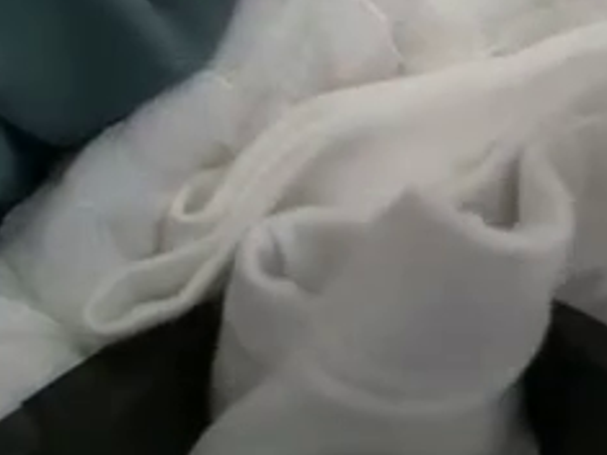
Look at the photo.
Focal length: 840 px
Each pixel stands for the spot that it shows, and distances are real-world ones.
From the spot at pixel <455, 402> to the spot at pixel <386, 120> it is 3.4 centimetres.
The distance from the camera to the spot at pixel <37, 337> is 9.6 centimetres.
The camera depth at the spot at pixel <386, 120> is 10.0 centimetres.
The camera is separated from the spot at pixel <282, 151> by 9.8 centimetres.
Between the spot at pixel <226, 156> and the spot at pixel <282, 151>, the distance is 0.9 centimetres.
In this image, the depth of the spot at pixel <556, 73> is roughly 10.2 centimetres.
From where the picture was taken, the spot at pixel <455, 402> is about 8.6 centimetres away.
